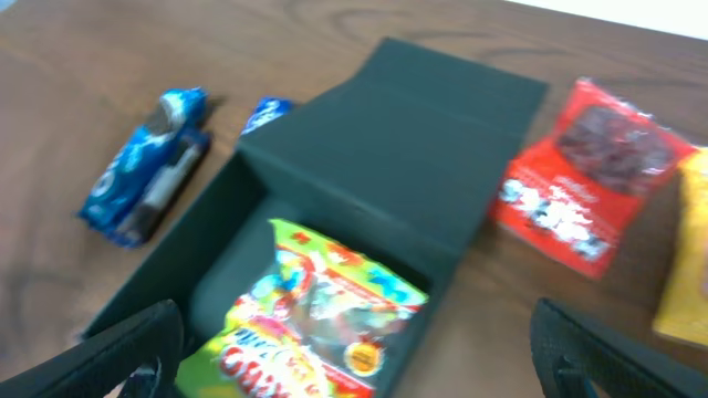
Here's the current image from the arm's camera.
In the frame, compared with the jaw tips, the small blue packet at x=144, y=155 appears higher.
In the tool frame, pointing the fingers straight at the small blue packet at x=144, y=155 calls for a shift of 0.219 meters to the left and 0.044 meters down.
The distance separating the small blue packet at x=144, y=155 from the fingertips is 0.362 meters.
